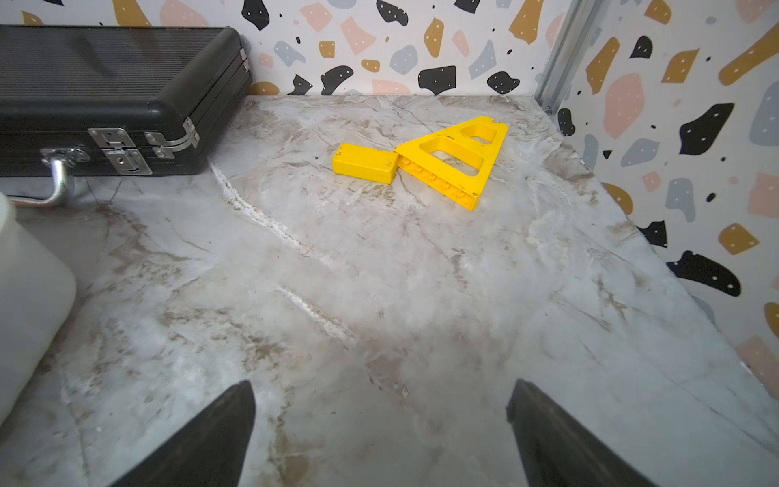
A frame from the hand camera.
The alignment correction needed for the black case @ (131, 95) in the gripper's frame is 20.6 centimeters to the left and 8.8 centimeters up.
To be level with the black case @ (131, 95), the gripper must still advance 18.1 centimeters.
